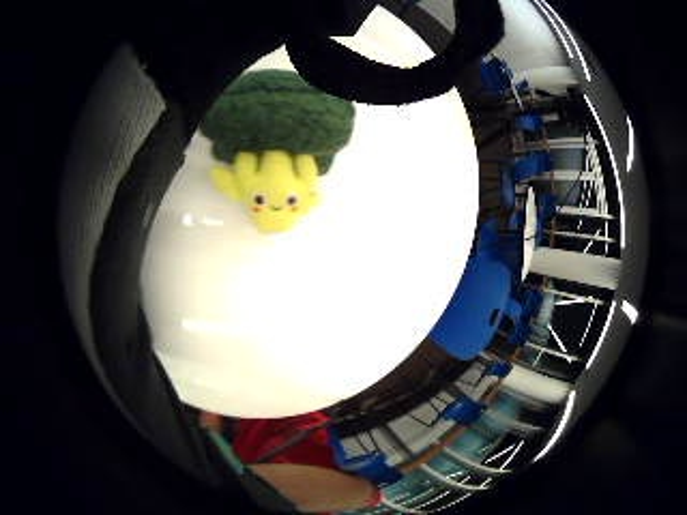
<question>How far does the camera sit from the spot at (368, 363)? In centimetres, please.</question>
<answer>around 27.7 cm</answer>
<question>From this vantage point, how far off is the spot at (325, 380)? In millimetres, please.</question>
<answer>around 241 mm</answer>
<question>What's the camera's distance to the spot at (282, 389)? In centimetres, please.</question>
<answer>around 20.3 cm</answer>
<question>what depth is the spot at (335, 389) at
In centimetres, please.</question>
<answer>around 25.6 cm</answer>
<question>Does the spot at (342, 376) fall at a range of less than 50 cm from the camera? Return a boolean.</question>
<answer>true</answer>
